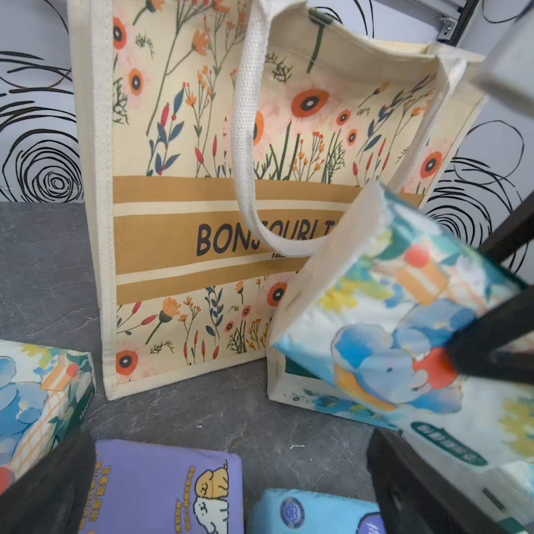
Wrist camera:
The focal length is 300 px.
1. Please report the left/right offset of the canvas bag at pixel (177, 221) from the gripper.
4.4 centimeters to the left
2. how much further forward from fingertips to the canvas bag at pixel (177, 221)
roughly 16.8 centimeters
3. wrist cam says up or down from the gripper's centerline for the canvas bag at pixel (177, 221)?
up
